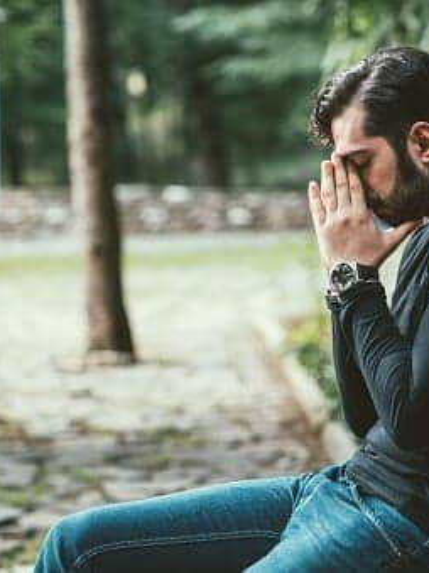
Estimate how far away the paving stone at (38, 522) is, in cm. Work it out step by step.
Edges: (20, 516), (62, 516)
Real size ≈ 19.5 cm
Apparent size = 62 - 20 = 42 px
Focal length ≈ 1270 px
Distance = focal length * real size / apparent size = 1270 * 19.5 / 42 = 589.6 cm
